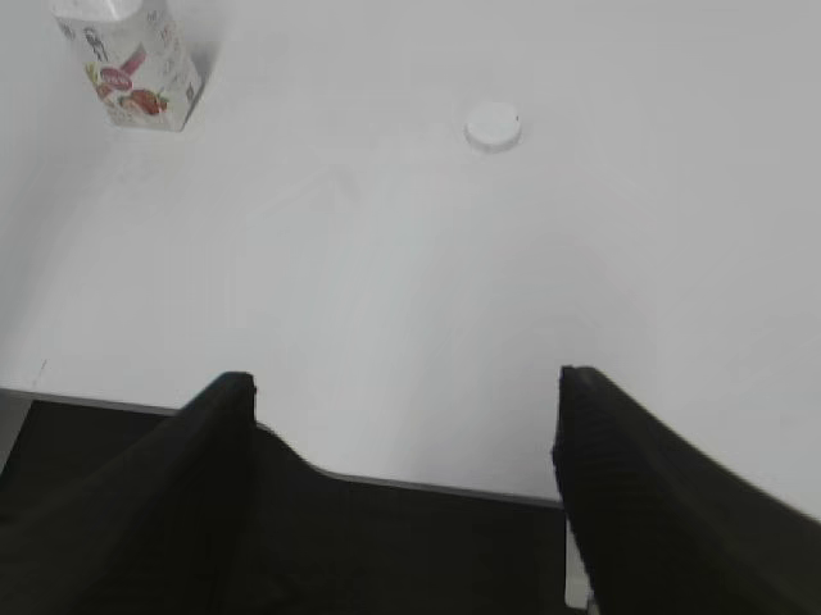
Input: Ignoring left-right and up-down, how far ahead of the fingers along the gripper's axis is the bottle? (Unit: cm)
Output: 33.9
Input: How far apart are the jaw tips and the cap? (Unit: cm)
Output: 35.6
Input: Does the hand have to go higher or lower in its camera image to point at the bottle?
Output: up
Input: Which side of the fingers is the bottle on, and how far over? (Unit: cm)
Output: left by 17.2
